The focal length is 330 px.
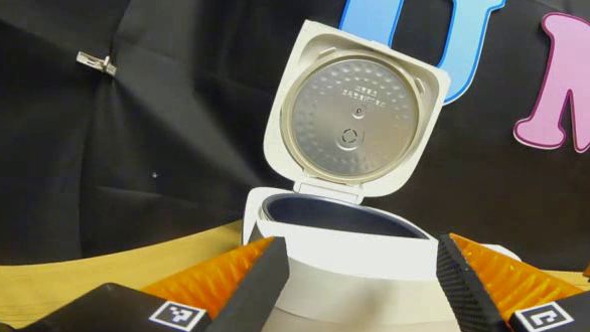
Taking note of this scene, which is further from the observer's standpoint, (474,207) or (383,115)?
(474,207)

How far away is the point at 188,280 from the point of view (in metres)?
0.116

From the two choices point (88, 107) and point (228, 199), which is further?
point (228, 199)

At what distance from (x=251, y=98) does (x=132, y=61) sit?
30.4 cm

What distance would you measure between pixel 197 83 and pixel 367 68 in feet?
1.531

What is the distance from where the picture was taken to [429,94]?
42.6cm

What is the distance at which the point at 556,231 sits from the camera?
1.752 ft

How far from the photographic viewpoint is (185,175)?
76.5 cm

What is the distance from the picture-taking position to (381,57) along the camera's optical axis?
16.00 inches

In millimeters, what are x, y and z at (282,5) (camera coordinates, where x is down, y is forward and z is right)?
(-387, 616, -41)

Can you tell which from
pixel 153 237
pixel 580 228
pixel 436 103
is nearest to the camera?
pixel 436 103

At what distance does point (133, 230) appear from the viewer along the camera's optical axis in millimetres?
718

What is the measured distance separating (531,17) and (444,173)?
40.3 centimetres

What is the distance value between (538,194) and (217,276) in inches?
25.82

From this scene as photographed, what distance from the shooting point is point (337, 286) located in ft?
0.603

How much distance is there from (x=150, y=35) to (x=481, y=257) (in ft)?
2.573

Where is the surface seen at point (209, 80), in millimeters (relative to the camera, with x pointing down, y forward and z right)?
(-215, 719, -207)

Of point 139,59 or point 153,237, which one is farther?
point 153,237

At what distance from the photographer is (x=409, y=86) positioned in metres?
0.423

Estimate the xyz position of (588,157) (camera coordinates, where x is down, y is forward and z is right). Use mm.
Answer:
(22, 450, 574)

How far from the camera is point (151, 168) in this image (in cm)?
73.0

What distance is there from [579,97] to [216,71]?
0.787m

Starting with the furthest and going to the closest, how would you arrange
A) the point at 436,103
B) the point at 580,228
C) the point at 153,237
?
the point at 153,237
the point at 580,228
the point at 436,103
